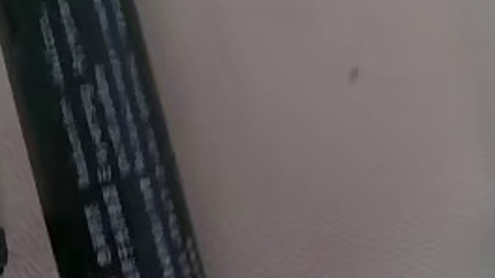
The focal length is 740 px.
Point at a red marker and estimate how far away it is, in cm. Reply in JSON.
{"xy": [104, 183], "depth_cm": 8.7}
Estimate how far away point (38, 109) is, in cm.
8.7
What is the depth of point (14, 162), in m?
0.100
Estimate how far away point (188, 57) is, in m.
0.102
